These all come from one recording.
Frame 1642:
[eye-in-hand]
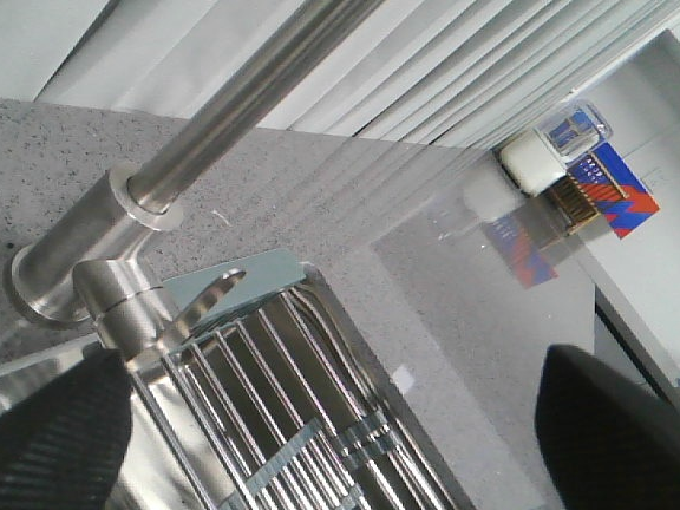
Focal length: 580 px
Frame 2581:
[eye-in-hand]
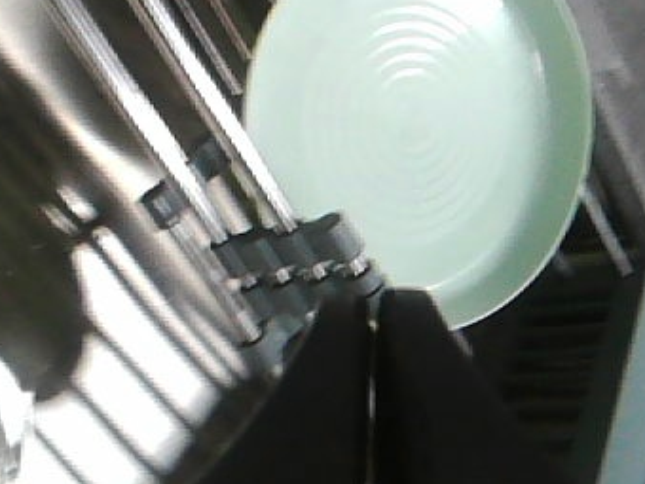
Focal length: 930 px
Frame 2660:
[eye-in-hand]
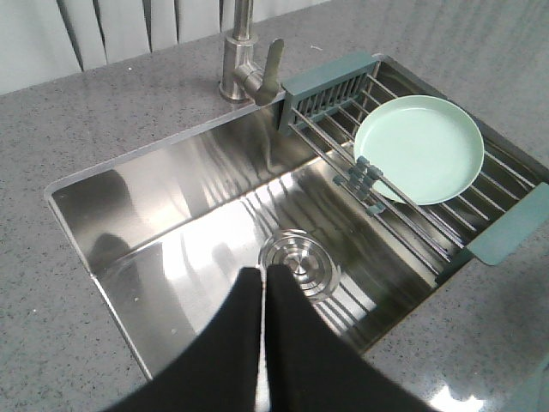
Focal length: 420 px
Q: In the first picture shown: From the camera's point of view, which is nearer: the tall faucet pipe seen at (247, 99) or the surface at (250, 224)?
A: The tall faucet pipe seen at (247, 99).
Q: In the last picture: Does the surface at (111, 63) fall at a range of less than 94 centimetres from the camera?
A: Yes.
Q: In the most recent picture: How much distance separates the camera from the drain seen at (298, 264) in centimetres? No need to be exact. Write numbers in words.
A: Seventy centimetres.
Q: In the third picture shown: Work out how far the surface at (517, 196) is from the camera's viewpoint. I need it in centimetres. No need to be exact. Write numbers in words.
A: Sixty-four centimetres.
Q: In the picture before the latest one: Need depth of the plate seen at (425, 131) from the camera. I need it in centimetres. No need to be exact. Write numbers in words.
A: Forty-two centimetres.
